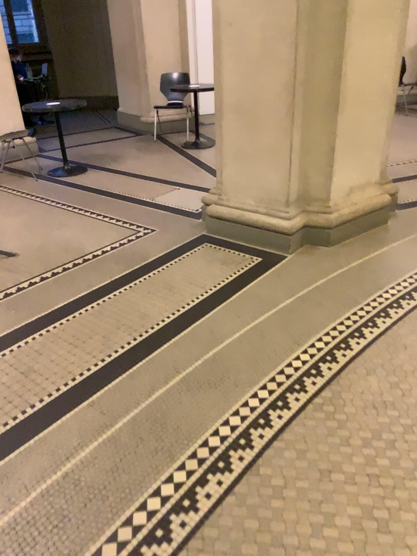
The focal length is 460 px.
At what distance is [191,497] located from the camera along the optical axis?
4.79ft

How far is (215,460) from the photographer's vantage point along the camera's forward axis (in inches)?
62.5

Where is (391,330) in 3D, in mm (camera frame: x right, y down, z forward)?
(888, 282, 2225)

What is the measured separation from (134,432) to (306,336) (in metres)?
0.94

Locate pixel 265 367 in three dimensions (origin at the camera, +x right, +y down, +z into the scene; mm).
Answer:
(252, 418, 2021)

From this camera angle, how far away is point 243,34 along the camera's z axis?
2.75m

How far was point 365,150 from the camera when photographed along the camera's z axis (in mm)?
3152

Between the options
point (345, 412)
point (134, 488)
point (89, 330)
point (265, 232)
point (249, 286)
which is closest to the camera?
point (134, 488)

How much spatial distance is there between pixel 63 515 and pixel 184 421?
1.71 ft

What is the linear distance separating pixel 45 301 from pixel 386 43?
2.64 metres

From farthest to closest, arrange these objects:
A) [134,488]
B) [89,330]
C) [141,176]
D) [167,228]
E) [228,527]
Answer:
[141,176]
[167,228]
[89,330]
[134,488]
[228,527]

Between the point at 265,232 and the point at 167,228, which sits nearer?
the point at 265,232

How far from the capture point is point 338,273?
9.00 feet

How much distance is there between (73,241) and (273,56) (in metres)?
1.84

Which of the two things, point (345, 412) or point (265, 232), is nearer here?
point (345, 412)

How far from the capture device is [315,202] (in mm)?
3111

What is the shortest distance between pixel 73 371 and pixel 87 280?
0.89m

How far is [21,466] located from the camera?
1.59 m

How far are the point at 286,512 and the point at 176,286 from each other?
4.96 ft

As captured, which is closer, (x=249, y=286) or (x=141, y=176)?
(x=249, y=286)

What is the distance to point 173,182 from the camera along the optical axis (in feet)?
15.0

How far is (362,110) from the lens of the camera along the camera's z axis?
2977mm

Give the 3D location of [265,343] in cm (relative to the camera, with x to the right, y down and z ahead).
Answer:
(27, 34, 218)
